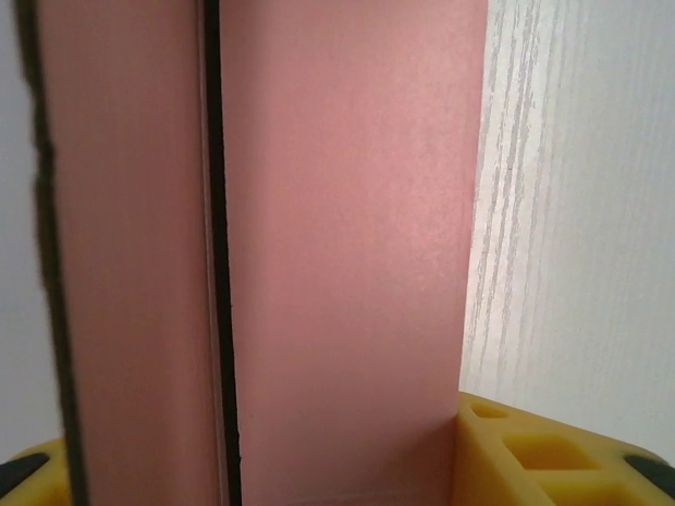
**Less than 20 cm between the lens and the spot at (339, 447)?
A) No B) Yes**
B

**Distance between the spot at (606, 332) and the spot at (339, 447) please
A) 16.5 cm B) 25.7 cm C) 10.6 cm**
A

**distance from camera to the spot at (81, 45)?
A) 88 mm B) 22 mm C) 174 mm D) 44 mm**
D

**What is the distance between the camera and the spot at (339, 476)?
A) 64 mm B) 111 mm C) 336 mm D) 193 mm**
A

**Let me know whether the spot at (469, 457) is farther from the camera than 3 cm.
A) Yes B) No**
A

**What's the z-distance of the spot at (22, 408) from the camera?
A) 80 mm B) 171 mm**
B

